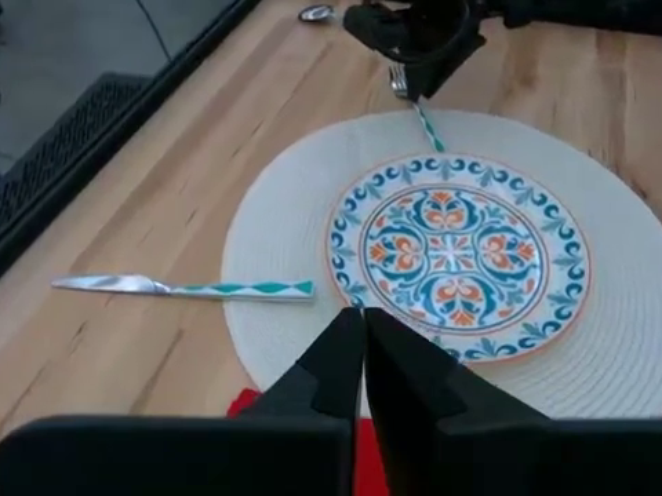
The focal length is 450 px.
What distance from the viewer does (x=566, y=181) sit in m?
0.42

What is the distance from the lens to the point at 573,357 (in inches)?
12.43

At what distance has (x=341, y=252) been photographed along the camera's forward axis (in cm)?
36.6

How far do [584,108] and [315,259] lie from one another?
347 mm

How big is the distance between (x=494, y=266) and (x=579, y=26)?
1.401 ft

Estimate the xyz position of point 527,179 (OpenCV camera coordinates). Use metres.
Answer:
(0.174, -0.061, 0.399)

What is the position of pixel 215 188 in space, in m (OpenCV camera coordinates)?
(-0.114, -0.059, 0.439)

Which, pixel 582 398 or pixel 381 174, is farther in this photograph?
pixel 381 174

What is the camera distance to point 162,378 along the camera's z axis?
325 millimetres

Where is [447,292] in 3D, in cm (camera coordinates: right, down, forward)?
(9.0, 3.5, 34.8)

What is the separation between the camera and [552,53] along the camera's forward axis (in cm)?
55.4

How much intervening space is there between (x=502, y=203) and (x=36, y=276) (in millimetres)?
417

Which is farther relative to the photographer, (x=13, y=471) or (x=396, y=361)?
(x=396, y=361)

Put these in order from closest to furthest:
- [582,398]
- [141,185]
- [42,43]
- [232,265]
[582,398], [232,265], [141,185], [42,43]

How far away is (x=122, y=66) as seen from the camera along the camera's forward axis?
215.7cm

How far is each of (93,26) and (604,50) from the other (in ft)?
8.79

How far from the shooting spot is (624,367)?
310 millimetres

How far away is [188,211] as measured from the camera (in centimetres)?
42.2

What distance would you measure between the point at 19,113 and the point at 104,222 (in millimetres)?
2034

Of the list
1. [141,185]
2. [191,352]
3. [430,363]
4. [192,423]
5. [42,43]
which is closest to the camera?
[192,423]

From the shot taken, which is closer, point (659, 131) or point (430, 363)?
point (430, 363)

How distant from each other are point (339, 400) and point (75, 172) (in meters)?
0.47

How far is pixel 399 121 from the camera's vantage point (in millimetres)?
479
